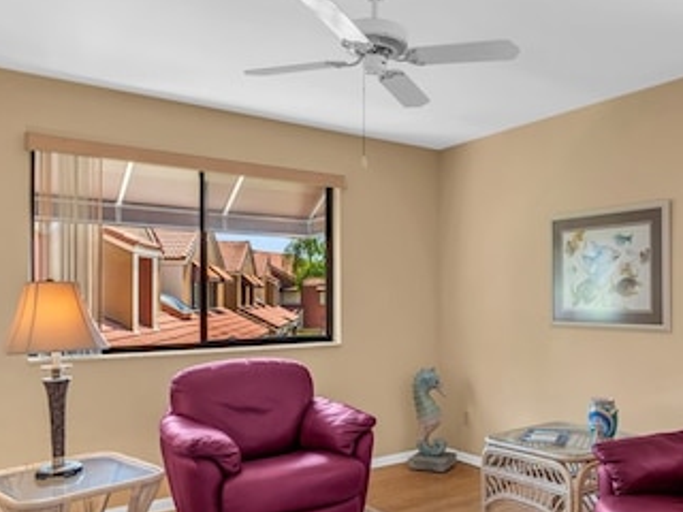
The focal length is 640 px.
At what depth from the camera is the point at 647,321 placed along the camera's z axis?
3641mm

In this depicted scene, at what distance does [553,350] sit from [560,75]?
1.89 m

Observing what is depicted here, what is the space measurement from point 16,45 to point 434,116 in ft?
7.88

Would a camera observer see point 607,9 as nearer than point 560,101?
Yes

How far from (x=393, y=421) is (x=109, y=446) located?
81.4 inches

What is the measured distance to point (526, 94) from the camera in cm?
395

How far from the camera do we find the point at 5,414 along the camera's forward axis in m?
3.92

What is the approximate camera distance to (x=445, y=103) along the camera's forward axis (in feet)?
13.7

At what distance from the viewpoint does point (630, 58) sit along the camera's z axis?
3.26 meters

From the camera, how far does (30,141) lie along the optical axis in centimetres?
403

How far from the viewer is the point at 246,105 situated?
4490 mm

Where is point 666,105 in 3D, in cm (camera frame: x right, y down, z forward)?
(196, -91, 357)

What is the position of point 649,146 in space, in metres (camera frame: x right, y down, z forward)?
(1.90, -0.68, 3.67)

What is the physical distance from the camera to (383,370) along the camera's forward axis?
5.17 metres

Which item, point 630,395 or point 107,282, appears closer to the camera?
point 630,395

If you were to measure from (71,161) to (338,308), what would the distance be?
2006 millimetres

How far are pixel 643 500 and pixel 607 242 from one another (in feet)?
6.45

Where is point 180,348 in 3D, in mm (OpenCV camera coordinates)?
(-1023, 626, 4502)

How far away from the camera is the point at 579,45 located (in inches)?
124

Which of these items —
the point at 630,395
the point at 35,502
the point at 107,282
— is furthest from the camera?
the point at 107,282

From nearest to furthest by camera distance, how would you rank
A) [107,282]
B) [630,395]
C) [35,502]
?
[35,502] < [630,395] < [107,282]

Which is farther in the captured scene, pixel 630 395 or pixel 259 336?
pixel 259 336

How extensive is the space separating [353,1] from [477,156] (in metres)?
2.51
